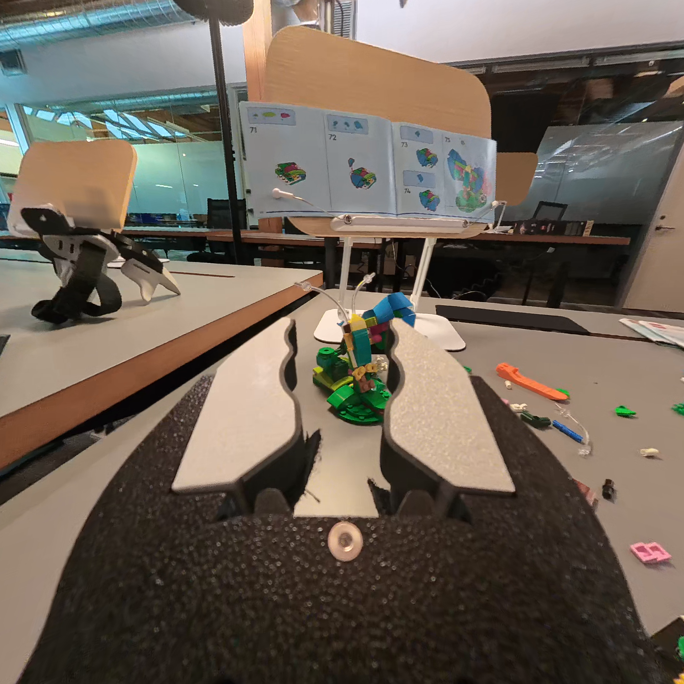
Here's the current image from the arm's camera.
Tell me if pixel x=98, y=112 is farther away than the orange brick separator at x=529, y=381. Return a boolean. true
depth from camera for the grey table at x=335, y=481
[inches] 7.7 inches
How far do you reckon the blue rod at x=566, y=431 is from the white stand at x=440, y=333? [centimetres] 23.6 centimetres
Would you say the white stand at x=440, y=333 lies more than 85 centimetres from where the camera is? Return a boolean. false
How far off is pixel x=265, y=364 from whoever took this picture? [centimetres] 9.6 centimetres
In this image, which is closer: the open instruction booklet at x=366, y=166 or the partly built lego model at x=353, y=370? the partly built lego model
